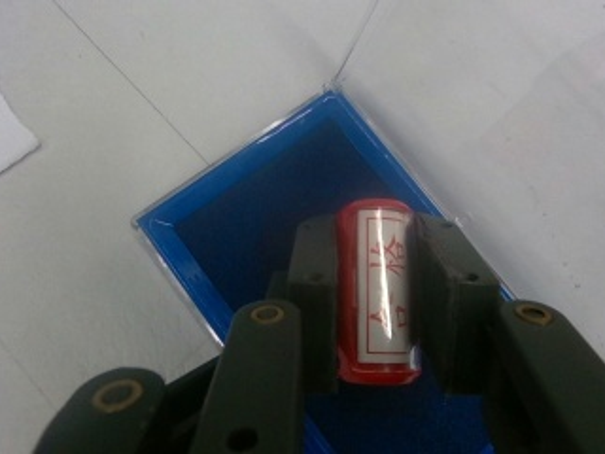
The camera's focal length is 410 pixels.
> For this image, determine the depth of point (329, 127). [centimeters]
roughly 14.6 centimeters
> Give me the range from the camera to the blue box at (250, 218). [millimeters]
roughly 139 millimeters
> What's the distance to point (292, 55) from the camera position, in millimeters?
roughly 170 millimeters
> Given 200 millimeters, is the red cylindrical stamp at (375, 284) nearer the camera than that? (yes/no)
yes
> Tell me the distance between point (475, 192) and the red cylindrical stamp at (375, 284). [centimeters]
roughly 9.1 centimeters
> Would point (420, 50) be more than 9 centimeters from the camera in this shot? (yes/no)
yes
